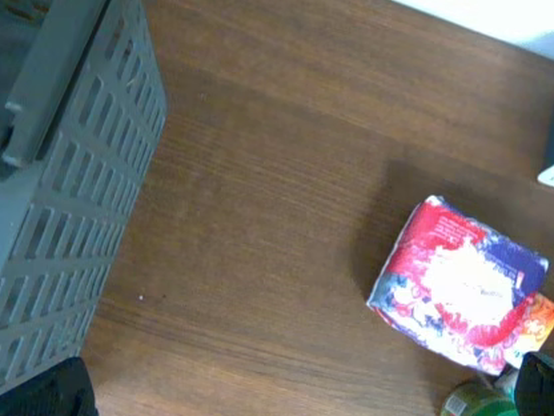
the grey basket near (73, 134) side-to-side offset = 11.3 cm left
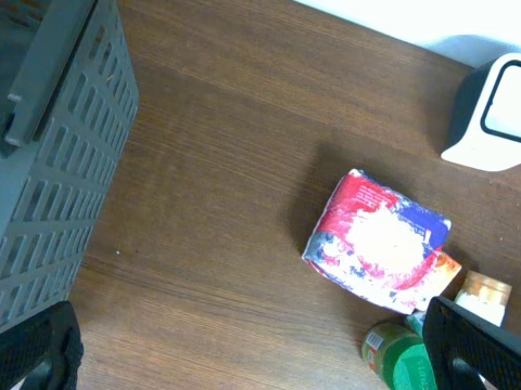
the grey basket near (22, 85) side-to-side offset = 11.8 cm left
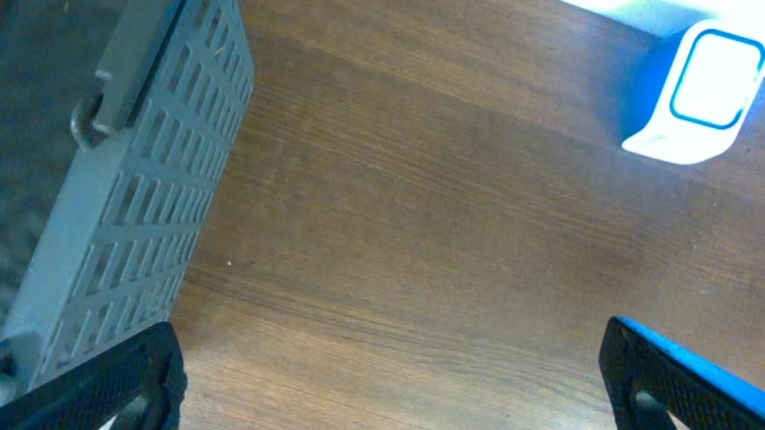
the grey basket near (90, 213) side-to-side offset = 11.7 cm left
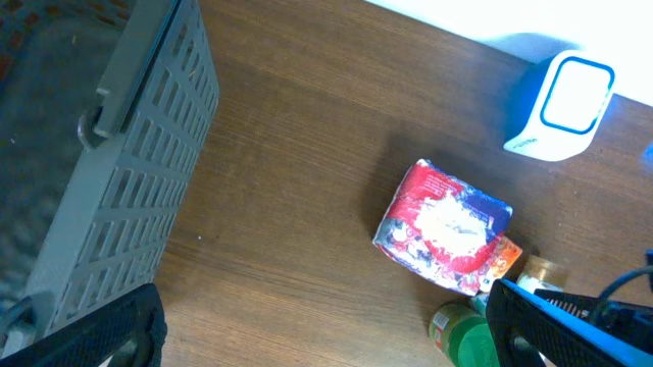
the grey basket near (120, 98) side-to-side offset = 11.2 cm left
